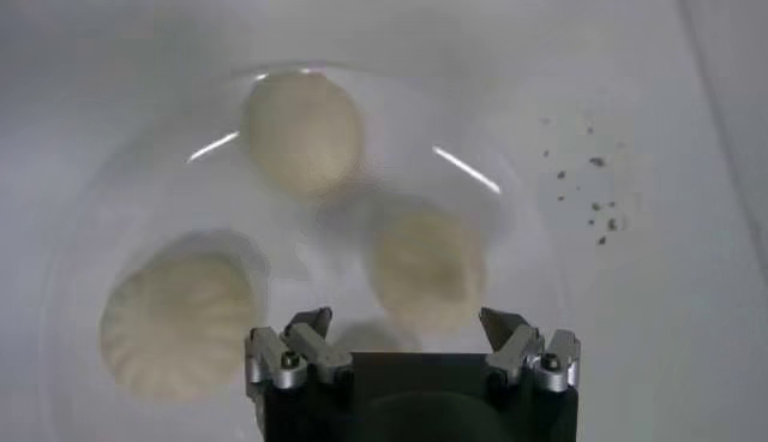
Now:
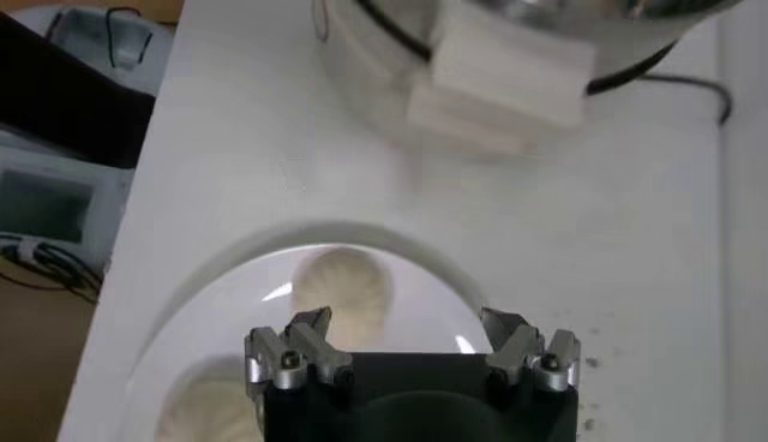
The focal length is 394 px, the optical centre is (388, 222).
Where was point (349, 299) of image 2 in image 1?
[320, 129]
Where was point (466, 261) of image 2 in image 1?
[447, 71]
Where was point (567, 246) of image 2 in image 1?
[556, 37]
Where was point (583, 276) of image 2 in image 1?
[582, 66]
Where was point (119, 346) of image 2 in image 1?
[33, 250]
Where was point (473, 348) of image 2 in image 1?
[482, 160]
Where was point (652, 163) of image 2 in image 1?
out of view
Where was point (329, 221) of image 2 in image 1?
[271, 53]
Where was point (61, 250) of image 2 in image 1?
out of view
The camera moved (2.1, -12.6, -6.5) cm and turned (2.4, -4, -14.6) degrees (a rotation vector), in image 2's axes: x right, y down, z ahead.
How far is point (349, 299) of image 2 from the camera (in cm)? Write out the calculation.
Match in image 1: (320, 129)
Lens distortion: small
Without the rotation = (320, 129) rotated by (-2.4, 4, 14.6) degrees = (371, 136)
Disparity in y = 136 − 299 = -163 px
Pixels from centre = 136 − 222 = -86 px
Depth = (focal length × move down − pixels from centre × move ahead) ÷ disparity = (394 × (-12.6) − (-86) × (-6.5)) ÷ (-163) = (-4964.4 − 559) ÷ (-163) = -5523.4 ÷ (-163) = 33.9 cm
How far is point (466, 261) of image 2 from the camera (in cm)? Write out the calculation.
Match in image 1: (447, 71)
Lens distortion: small
Without the rotation = (447, 71) rotated by (-2.4, 4, 14.6) degrees = (509, 110)
Disparity in y = 110 − 261 = -151 px
Pixels from centre = 110 − 222 = -112 px
Depth = (focal length × move down − pixels from centre × move ahead) ÷ disparity = (394 × (-12.6) − (-112) × (-6.5)) ÷ (-151) = (-4964.4 − 728) ÷ (-151) = -5692.4 ÷ (-151) = 37.7 cm
